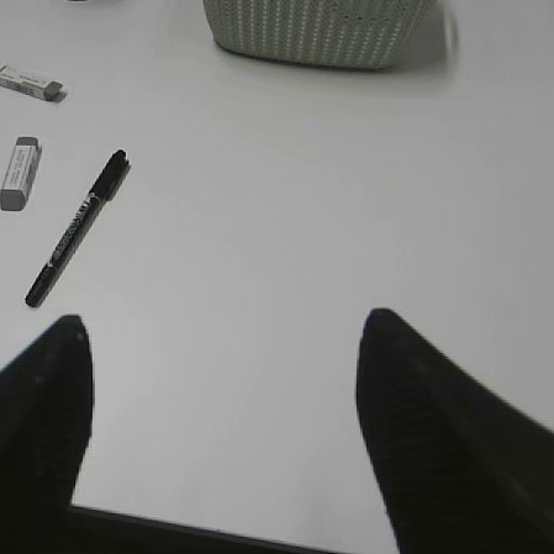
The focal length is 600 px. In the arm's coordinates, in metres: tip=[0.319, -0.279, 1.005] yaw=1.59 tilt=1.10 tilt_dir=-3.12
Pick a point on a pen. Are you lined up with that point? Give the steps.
Pen: at (75, 226)
Where the gripper would land if it went straight down: below the picture
Error right in the picture ≈ -0.099 m
Error up in the picture ≈ 0.201 m
Picture right, in the arm's axes = (cos(yaw), sin(yaw)) = (cos(1.59), sin(1.59)) = (-0.019, 1.000)
Picture up, in the arm's axes = (-sin(yaw), cos(yaw)) = (-1.000, -0.019)
Move = error right × picture right + error up × picture up = -0.099 × (-0.019, 1.000) + 0.201 × (-1.000, -0.019) = (-0.199, -0.103) m
Goal = tip + move = (0.319, -0.279) + (-0.199, -0.103) = (0.120, -0.382) m
Distance to move = √((-0.199)² + (-0.103)²) = 0.224 m
Lined up (within 0.02 m)? 0.224 ≥ 0.02, so no
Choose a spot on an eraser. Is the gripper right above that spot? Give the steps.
Eraser: at (19, 172)
Where the gripper would land if it went straight down: below the picture
Error right in the picture ≈ -0.144 m
Error up in the picture ≈ 0.248 m
Picture right, in the arm's axes = (cos(yaw), sin(yaw)) = (cos(1.59), sin(1.59)) = (-0.019, 1.000)
Picture up, in the arm's axes = (-sin(yaw), cos(yaw)) = (-1.000, -0.019)
Move = error right × picture right + error up × picture up = -0.144 × (-0.019, 1.000) + 0.248 × (-1.000, -0.019) = (-0.245, -0.149) m
Goal = tip + move = (0.319, -0.279) + (-0.245, -0.149) = (0.074, -0.428) m
Distance to move = √((-0.245)² + (-0.149)²) = 0.287 m
Lined up (within 0.02 m)? 0.287 ≥ 0.02, so no
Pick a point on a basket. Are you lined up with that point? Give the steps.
Basket: at (320, 12)
Where the gripper would land if it went straight down: below the picture
Error right in the picture ≈ 0.077 m
Error up in the picture ≈ 0.376 m
Picture right, in the arm's axes = (cos(yaw), sin(yaw)) = (cos(1.59), sin(1.59)) = (-0.019, 1.000)
Picture up, in the arm's axes = (-sin(yaw), cos(yaw)) = (-1.000, -0.019)
Move = error right × picture right + error up × picture up = 0.077 × (-0.019, 1.000) + 0.376 × (-1.000, -0.019) = (-0.377, 0.070) m
Goal = tip + move = (0.319, -0.279) + (-0.377, 0.070) = (-0.058, -0.209) m
Distance to move = √((-0.377)² + 0.070²) = 0.383 m
Lined up (within 0.02 m)? 0.383 ≥ 0.02, so no
